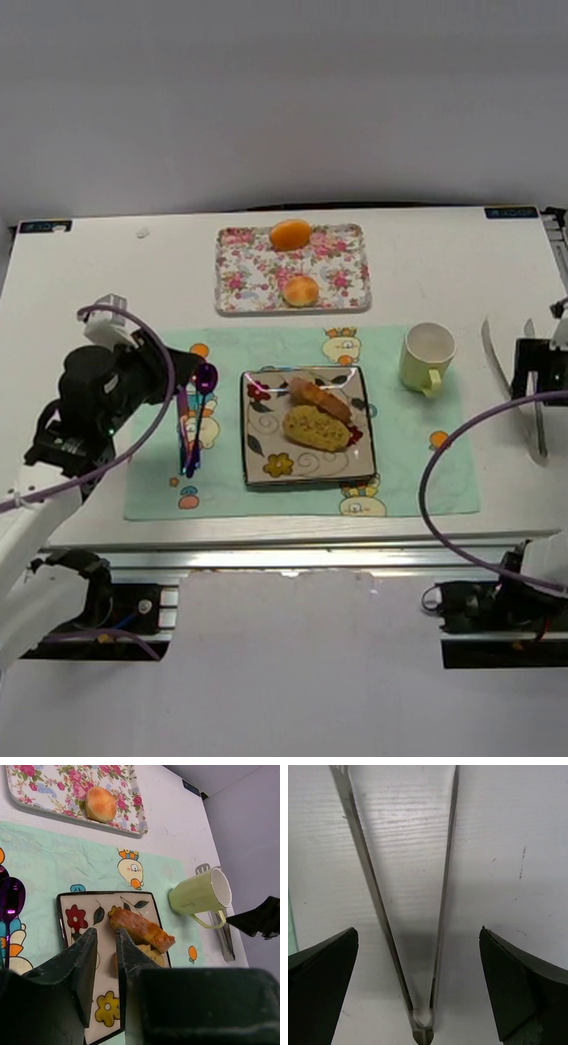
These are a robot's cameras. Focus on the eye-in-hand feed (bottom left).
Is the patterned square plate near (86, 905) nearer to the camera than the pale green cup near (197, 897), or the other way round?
The patterned square plate, by the look of it.
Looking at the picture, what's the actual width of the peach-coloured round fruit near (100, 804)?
roughly 62 millimeters
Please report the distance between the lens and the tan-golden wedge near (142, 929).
Approximately 363 millimeters.
